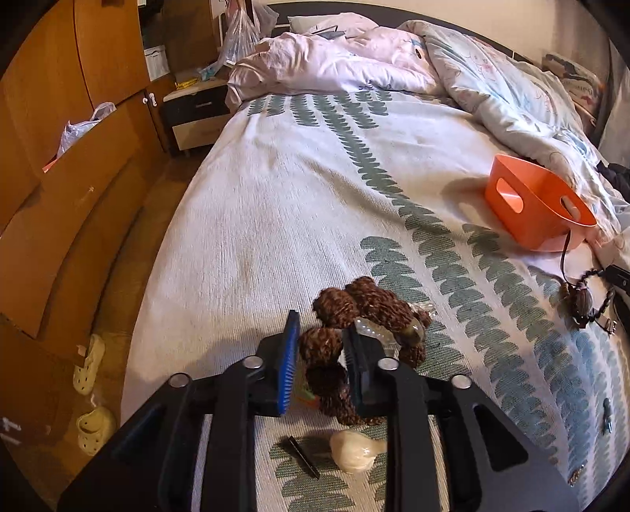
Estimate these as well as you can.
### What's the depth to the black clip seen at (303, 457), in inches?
About 5.0in

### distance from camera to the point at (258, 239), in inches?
About 9.6in

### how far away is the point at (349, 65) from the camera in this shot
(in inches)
About 21.0in

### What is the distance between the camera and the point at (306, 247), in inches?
About 9.4in

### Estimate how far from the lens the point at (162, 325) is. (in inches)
About 7.7in

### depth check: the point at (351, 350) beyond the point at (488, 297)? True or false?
False

